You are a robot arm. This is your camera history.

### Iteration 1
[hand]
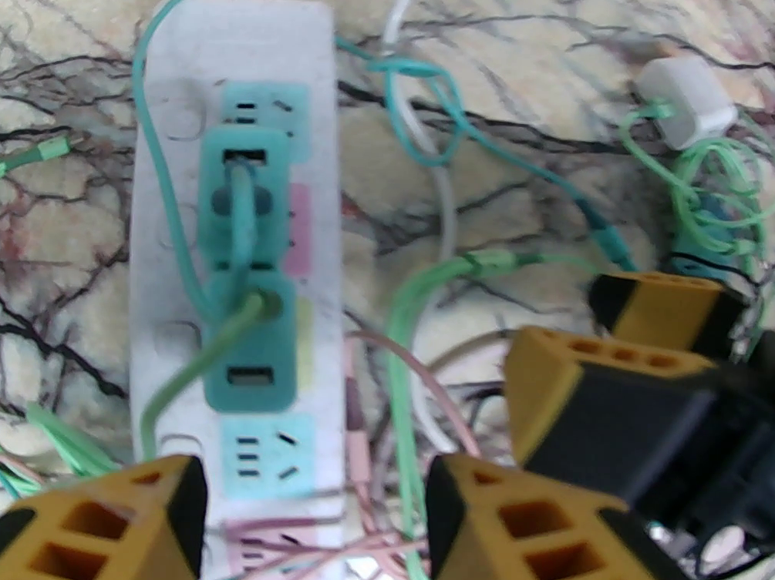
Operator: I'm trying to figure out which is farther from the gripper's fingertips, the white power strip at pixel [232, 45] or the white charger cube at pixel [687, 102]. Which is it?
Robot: the white charger cube

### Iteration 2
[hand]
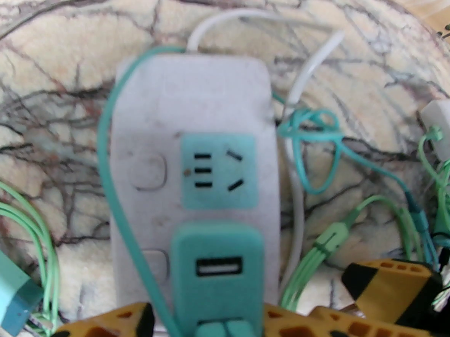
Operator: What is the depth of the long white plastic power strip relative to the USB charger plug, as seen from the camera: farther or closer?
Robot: farther
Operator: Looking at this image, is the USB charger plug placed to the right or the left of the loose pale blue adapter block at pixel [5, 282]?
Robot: right
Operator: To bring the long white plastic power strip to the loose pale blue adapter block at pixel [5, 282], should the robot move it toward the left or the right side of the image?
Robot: left
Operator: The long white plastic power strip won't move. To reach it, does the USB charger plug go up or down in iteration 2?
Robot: up
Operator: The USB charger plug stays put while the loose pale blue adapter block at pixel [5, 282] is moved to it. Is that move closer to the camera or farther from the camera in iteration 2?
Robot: closer
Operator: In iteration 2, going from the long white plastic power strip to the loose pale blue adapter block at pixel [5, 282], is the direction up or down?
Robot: down
